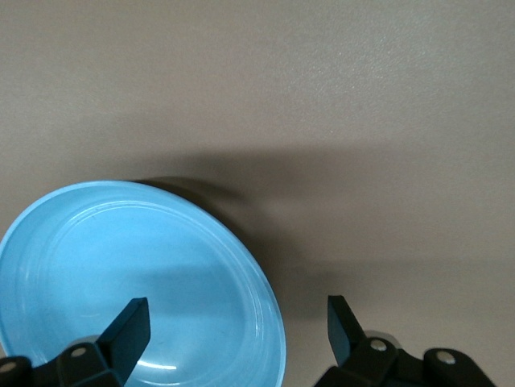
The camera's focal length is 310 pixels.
Must the jaws be moved left so they line up with the blue plate seen at (97, 245)? (yes/no) Answer: yes
Still short of the blue plate seen at (97, 245) after the jaws advance 0.08 meters straight ahead? (yes/no) Answer: no
